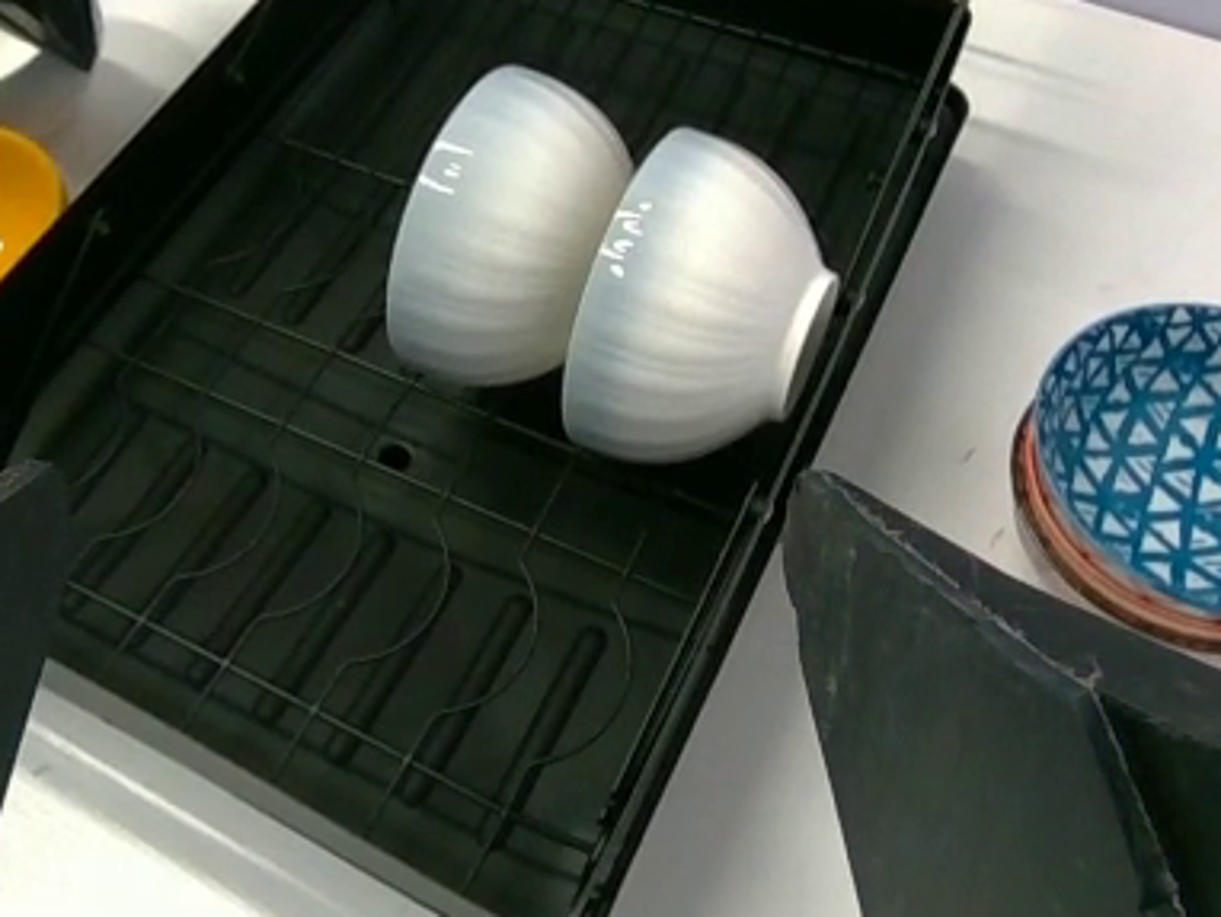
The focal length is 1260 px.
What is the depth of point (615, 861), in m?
0.36
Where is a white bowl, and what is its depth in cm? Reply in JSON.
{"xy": [711, 289], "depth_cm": 39.6}
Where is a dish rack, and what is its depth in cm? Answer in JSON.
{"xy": [433, 631], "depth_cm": 46.3}
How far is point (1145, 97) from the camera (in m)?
0.62
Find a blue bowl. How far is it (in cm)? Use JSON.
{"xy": [1216, 448], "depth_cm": 46.0}
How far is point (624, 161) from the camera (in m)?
0.44
